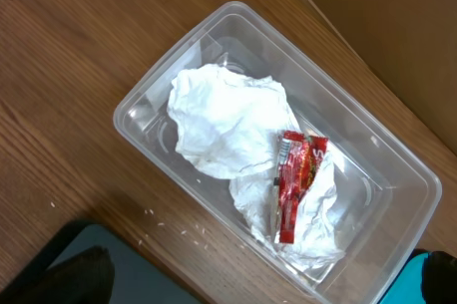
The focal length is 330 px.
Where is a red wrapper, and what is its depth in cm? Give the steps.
Location: (302, 149)
Opposite edges: (285, 242), (305, 135)
Apparent size = √((305 - 285)² + (242 - 135)²) = 109 px
Physical size ≈ 13.2 cm
Depth = focal length · physical size / apparent size = 330 · 13.2 / 109 = 40.0 cm
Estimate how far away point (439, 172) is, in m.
0.488
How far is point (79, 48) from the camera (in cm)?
40.1
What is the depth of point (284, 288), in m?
0.409
